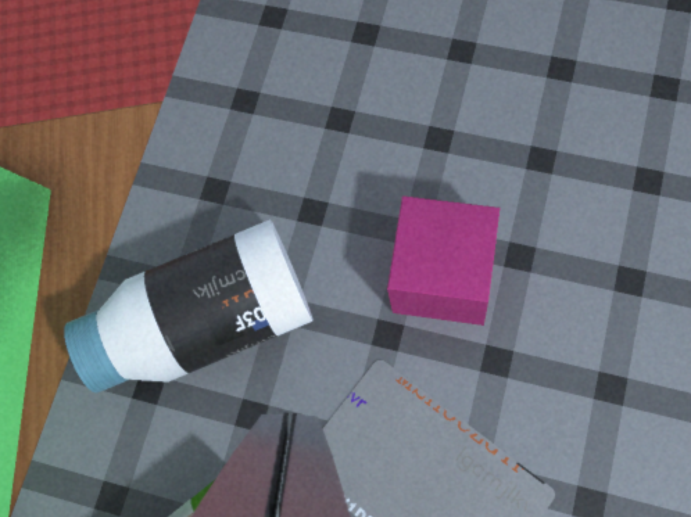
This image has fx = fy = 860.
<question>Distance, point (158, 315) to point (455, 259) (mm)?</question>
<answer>around 111mm</answer>
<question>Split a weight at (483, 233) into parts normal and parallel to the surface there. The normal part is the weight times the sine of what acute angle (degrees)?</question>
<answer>around 90 degrees</answer>
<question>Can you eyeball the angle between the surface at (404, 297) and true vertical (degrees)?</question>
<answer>around 1 degree</answer>
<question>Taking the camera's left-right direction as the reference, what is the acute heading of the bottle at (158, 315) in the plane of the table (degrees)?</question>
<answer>around 22 degrees</answer>
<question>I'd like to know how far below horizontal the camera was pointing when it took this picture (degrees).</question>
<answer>around 71 degrees</answer>
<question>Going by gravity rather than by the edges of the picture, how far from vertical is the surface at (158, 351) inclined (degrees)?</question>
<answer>around 46 degrees</answer>
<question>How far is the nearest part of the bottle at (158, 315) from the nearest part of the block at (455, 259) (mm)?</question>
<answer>around 31mm</answer>
